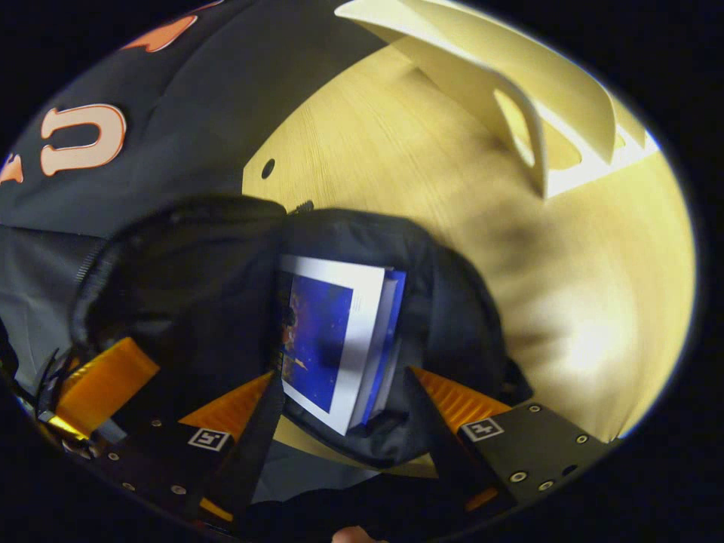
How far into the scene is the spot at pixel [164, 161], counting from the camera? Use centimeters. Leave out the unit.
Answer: 40
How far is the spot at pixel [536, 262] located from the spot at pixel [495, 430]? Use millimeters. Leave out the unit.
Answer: 143
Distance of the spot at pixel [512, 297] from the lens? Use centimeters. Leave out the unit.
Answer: 16
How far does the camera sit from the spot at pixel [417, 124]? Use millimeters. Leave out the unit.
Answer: 234
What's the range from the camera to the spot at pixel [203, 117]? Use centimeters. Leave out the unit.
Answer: 33
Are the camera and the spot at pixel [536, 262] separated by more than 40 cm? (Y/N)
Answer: N
